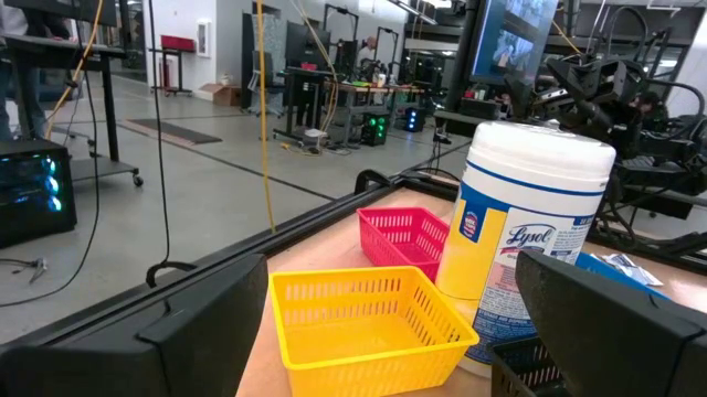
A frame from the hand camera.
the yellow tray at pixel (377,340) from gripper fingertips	10.0 inches
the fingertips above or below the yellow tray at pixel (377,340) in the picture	above
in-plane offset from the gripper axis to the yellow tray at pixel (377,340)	right 0.3 inches, down 7.2 inches
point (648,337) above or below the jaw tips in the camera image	below
